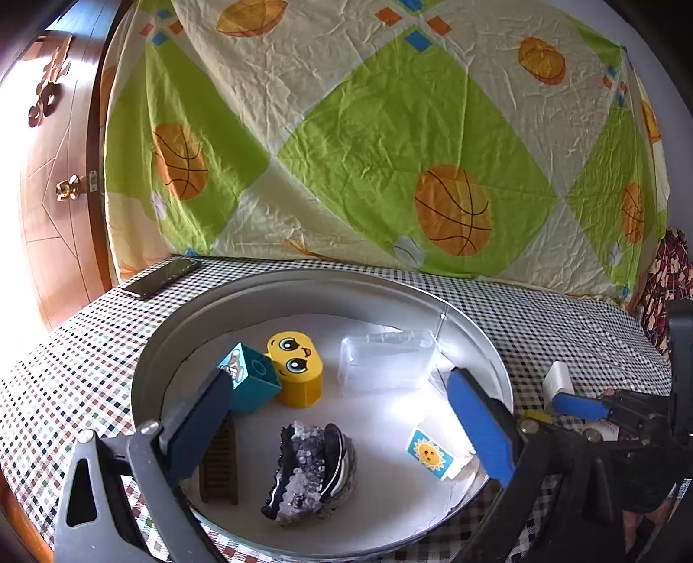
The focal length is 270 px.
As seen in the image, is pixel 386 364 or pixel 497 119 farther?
pixel 497 119

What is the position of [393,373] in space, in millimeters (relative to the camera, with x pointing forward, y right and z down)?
(208, 45, 64)

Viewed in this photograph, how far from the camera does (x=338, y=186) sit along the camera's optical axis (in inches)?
16.44

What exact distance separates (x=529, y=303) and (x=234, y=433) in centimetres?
50.8

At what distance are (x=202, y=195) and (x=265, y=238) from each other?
5.99 inches

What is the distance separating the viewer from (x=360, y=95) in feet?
1.086

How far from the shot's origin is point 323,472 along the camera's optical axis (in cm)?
12.1

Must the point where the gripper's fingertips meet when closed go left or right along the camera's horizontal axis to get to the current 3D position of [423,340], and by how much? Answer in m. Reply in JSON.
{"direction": "right", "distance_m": 0.068}

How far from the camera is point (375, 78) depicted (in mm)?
315

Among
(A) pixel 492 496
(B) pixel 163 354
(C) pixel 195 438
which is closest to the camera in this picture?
(C) pixel 195 438

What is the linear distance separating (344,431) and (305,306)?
16.3cm

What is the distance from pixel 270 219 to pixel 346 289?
0.249 meters

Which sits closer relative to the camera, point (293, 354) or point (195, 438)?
point (195, 438)

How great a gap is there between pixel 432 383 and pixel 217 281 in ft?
1.176

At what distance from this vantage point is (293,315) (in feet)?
1.017

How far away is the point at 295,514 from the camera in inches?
3.86

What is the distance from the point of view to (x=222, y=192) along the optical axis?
432 mm

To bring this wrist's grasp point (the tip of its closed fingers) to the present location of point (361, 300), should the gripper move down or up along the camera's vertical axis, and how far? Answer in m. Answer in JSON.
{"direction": "up", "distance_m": 0.029}

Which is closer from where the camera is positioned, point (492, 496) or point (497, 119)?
point (492, 496)

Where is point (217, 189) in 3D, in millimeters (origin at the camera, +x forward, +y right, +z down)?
(429, -226, -198)

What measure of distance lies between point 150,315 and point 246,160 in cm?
30.6

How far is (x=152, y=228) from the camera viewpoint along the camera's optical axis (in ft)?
1.558

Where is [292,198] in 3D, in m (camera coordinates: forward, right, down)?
(0.443, -0.082, -0.174)

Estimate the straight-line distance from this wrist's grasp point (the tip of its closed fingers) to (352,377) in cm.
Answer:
8.5

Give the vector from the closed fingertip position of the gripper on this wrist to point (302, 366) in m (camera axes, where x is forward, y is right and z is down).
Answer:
(0.067, -0.027, 0.019)

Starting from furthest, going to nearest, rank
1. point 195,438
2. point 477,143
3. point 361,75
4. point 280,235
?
point 280,235, point 477,143, point 361,75, point 195,438

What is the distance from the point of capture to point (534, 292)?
45.7cm
